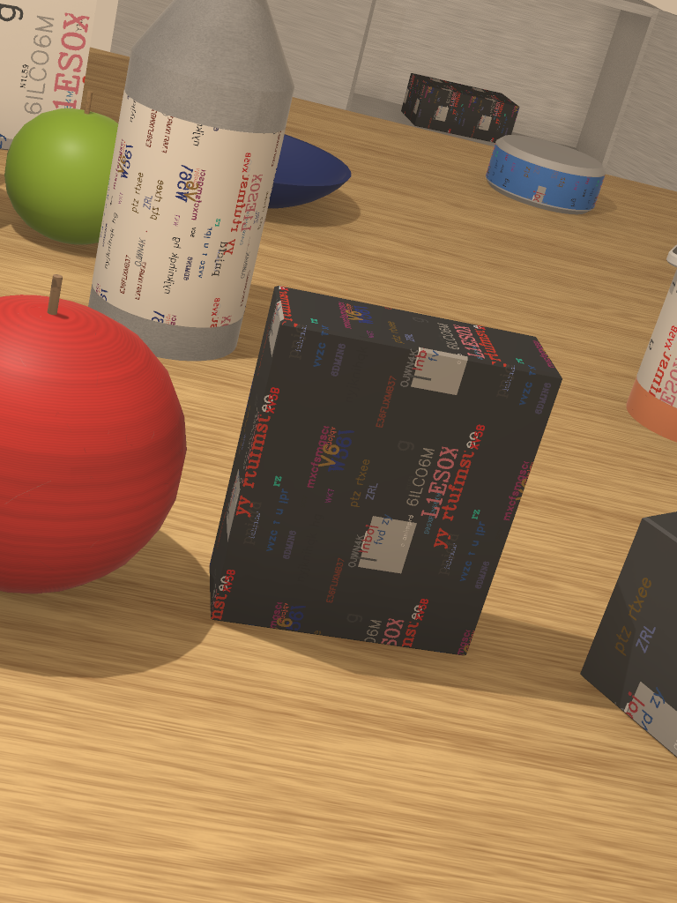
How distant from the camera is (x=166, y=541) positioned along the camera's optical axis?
38.7cm

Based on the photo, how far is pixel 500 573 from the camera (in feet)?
1.378

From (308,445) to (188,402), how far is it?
156 millimetres

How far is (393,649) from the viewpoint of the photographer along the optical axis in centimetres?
36.4

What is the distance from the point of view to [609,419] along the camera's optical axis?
1.879 feet

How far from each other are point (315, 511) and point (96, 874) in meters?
0.115

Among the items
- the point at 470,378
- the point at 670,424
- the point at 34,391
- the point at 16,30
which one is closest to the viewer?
the point at 34,391

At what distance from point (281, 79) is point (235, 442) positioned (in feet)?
0.462

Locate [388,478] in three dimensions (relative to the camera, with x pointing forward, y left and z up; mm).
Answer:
(340, -13, -7)

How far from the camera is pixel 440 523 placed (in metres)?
0.348

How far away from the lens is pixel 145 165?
0.481 metres

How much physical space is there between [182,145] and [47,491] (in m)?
0.210

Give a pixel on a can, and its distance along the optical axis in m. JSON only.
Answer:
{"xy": [545, 175], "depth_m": 0.908}

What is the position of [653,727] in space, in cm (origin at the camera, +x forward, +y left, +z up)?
(35.5, -8.9, -7.7)

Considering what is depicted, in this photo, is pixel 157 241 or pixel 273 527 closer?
pixel 273 527

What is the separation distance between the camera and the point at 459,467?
340 mm

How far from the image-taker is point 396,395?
329 mm

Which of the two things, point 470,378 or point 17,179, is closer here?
point 470,378
